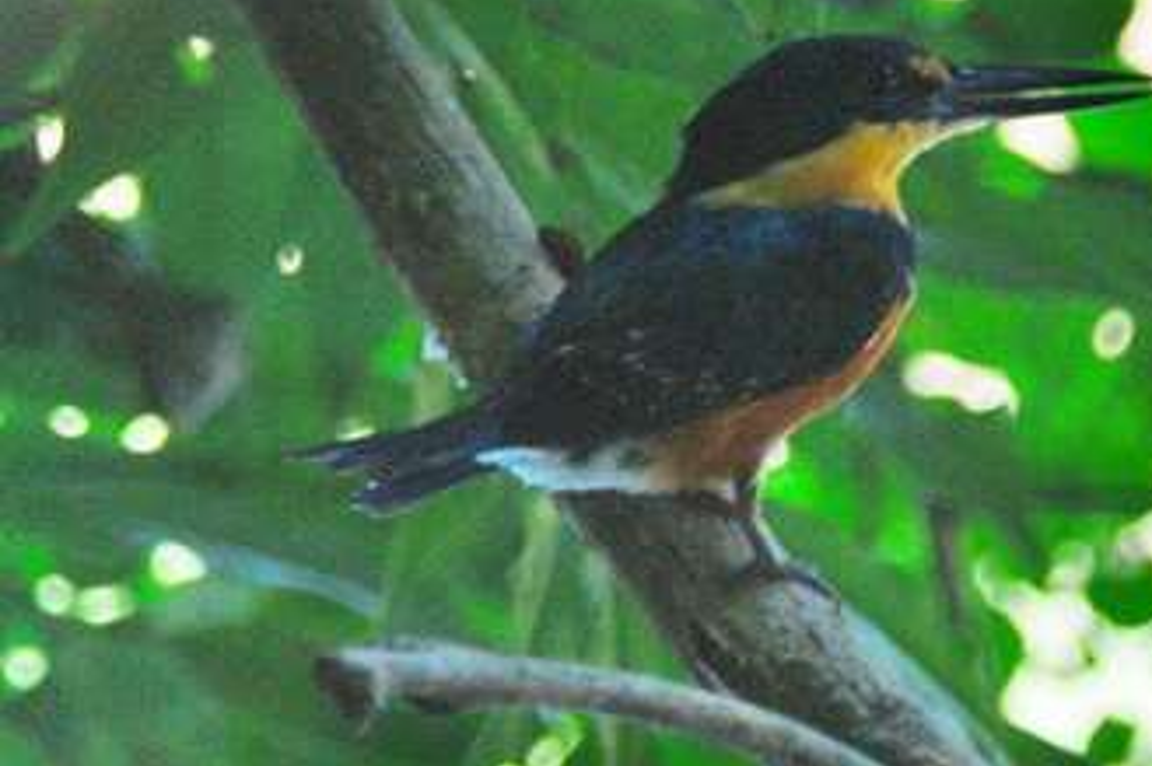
the kingfisher at (730, 288) depth estimate	705 millimeters
depth of pixel (632, 554)	667 millimeters
pixel (232, 522) depth (from camera)	712 millimeters
measured distance pixel (152, 120) to the kingfisher at (730, 288)	89 millimeters
measured depth of pixel (152, 120)	670 millimeters
measured depth of pixel (625, 473)	666 millimeters
est. distance pixel (232, 522) to pixel (632, 554)	74 millimeters
